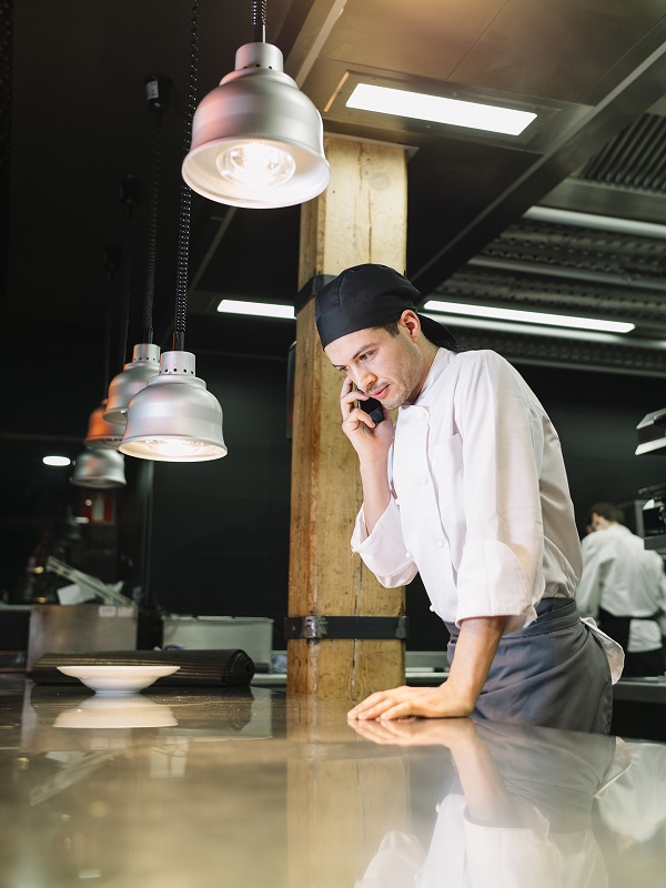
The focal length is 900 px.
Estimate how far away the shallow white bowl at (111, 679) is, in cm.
197.9
